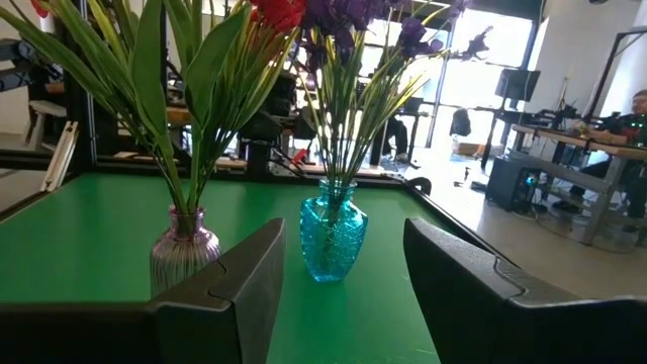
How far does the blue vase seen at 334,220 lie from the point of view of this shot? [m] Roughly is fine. Maybe 0.38 m.
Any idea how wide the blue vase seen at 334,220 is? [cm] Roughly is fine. 8 cm
